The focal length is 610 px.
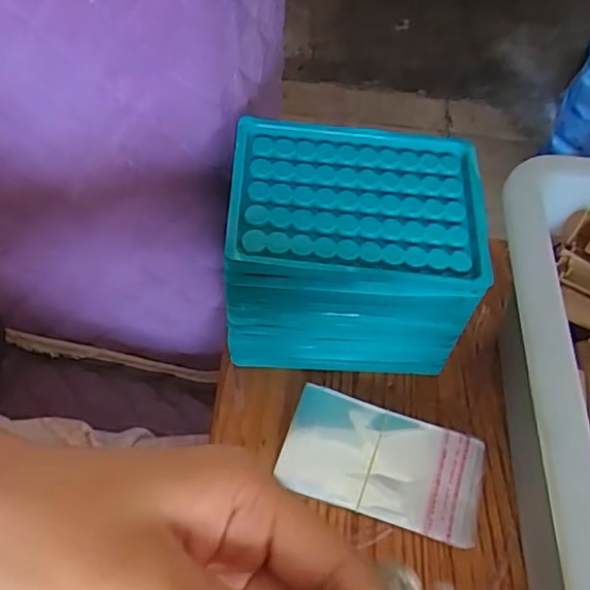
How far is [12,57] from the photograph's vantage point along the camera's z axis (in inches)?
12.06

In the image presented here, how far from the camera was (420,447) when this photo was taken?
34.8 centimetres

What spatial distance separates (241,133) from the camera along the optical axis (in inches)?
12.81

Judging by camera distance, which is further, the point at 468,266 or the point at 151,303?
the point at 151,303

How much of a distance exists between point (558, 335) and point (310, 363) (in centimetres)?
15.1

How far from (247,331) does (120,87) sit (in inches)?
5.70

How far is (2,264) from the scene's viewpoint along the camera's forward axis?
0.416 meters

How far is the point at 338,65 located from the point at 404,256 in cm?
116.6

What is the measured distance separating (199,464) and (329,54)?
1322 millimetres

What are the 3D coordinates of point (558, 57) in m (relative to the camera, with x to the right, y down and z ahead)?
(0.582, -0.525, 1.336)

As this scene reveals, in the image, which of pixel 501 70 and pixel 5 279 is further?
pixel 501 70

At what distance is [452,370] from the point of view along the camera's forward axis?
384mm

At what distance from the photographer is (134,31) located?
0.935 ft

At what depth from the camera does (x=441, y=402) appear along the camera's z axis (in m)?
0.371

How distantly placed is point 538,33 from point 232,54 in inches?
49.77

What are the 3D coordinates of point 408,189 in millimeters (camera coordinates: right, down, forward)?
(60, -55, 318)

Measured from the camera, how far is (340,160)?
323mm

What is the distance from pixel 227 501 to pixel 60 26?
0.808 ft

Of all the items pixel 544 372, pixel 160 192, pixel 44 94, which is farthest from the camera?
pixel 160 192

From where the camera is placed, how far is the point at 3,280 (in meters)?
0.428

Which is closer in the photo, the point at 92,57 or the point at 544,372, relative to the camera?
the point at 544,372

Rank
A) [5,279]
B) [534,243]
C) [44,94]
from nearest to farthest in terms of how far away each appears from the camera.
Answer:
[534,243] < [44,94] < [5,279]

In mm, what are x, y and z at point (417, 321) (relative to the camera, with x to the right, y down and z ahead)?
(65, 14, 324)
